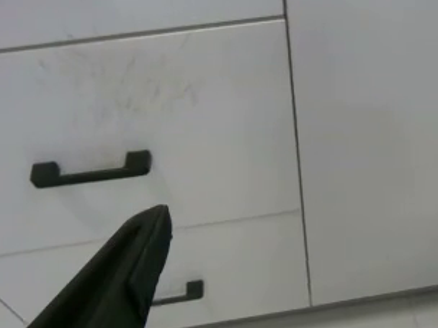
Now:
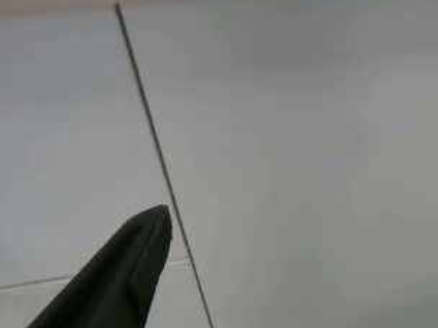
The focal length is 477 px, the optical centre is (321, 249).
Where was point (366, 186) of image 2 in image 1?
out of view
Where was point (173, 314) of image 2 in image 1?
[259, 112]
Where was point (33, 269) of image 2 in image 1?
[116, 18]
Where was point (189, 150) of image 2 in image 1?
out of view
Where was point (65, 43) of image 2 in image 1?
out of view
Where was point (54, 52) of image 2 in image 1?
out of view
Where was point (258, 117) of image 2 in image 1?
out of view
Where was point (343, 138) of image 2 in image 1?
out of view
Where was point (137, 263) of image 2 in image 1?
on the gripper
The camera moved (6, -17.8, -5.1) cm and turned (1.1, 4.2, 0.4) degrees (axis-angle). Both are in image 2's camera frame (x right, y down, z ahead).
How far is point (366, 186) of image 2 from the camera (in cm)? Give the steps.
In image 1: out of view, so can't triangulate
Depth: about 39.3 cm
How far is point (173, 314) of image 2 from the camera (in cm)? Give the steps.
In image 1: (259, 112)
Lens distortion: small
Corrected for the turn = (259, 112) rotated by (-1.1, -4.2, -0.4) degrees = (223, 121)
Parallax in y = 121 - 314 = -193 px
Pixels from centre = 121 - 249 = -128 px
Depth = (focal length * move down - pixels from centre * move ahead) / parallax = (477 * (-17.8) - (-128) * (-5.1)) / (-193) = (-8490.6 - 652.8) / (-193) = -9143.4 / (-193) = 47.4 cm
